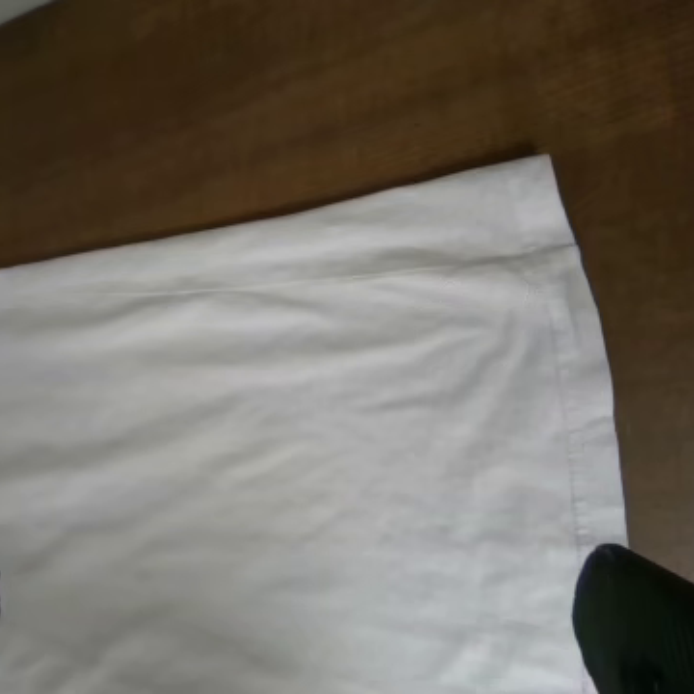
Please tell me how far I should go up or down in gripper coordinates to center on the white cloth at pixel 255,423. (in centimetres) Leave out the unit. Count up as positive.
-9.0
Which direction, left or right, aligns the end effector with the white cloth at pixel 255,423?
left
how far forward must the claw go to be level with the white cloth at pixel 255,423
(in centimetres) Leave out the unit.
19.0
